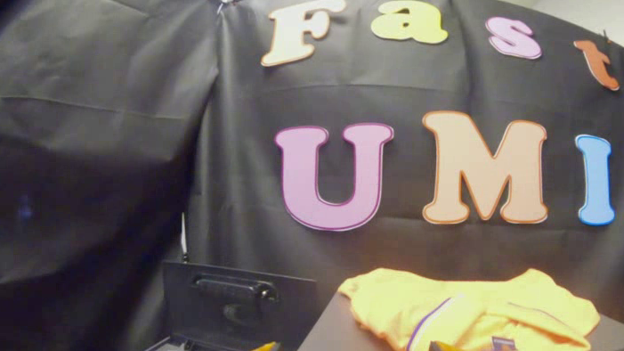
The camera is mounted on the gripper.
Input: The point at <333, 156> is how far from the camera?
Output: Roughly 723 millimeters.
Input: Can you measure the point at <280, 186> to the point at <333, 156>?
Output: Roughly 165 millimeters.
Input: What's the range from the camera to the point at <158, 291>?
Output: Roughly 607 millimeters.
